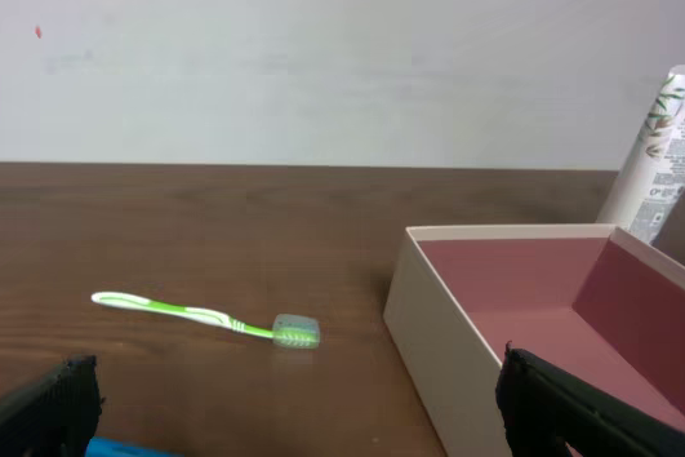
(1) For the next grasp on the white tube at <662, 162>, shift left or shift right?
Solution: right
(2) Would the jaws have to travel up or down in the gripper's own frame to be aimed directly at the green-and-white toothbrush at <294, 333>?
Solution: down
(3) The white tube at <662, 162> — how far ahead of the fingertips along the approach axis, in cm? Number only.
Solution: 27.9
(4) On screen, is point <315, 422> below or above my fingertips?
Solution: below
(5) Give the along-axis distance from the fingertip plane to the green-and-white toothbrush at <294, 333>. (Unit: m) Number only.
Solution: 0.180
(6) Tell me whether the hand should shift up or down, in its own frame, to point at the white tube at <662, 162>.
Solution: down
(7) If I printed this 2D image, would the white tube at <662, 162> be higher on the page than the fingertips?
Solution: yes
